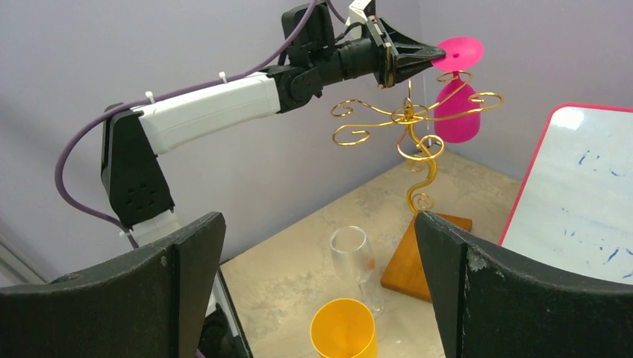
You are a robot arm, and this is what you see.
point (218, 272) distance from lens (millimetres) = 777
point (527, 311) or point (260, 206) in front = point (527, 311)
sensor-to-point (443, 211) distance (millimetres) = 753
point (218, 272) to point (236, 64) dist (millimetres) = 479
point (236, 64) range from camera (millimetres) = 673
estimated depth of point (72, 119) (millimetres) = 579
depth of point (397, 298) (millimetres) = 605
